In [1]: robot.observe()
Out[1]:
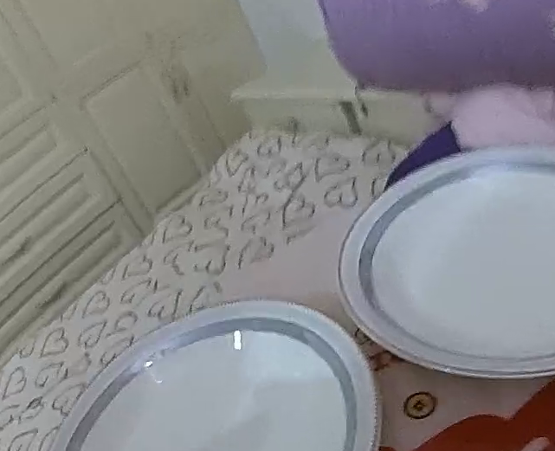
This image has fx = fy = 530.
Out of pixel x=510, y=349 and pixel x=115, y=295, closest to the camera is pixel x=510, y=349.
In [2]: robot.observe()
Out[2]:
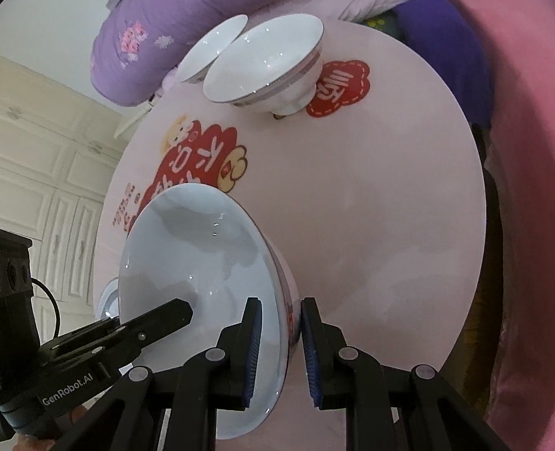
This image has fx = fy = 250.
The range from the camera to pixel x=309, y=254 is 0.165 m.
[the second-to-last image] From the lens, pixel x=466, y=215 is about 0.339 m away.
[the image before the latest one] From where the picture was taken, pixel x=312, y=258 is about 0.365 m away.
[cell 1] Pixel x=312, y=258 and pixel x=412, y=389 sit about 0.139 m from each other.
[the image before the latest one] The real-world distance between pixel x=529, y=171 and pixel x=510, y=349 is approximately 0.142 m.
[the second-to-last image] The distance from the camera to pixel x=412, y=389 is 0.246 m.
